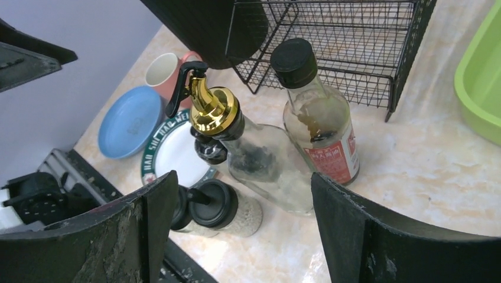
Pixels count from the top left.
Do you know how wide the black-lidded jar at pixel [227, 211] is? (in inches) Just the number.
2.3
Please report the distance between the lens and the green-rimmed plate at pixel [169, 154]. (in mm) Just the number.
535
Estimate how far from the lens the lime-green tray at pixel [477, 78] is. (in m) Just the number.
0.332
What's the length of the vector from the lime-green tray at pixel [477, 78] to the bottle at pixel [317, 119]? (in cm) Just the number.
27.3
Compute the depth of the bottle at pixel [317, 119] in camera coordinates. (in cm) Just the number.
22.2
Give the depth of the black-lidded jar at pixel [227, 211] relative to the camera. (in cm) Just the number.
31.3
